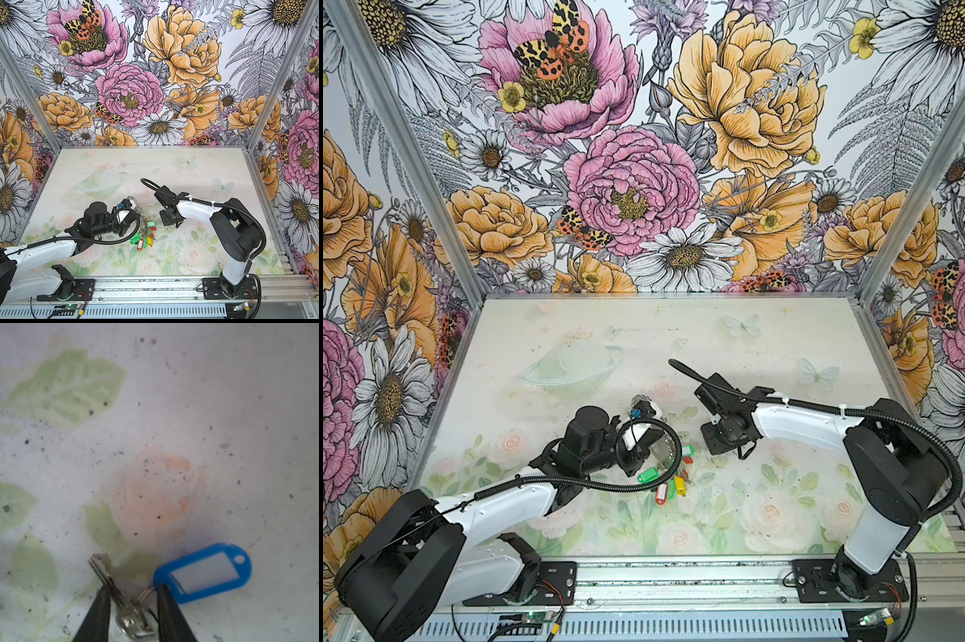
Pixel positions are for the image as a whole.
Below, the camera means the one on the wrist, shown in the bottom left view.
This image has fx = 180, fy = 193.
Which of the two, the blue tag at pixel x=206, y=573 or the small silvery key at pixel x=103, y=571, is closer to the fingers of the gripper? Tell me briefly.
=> Looks like the small silvery key.
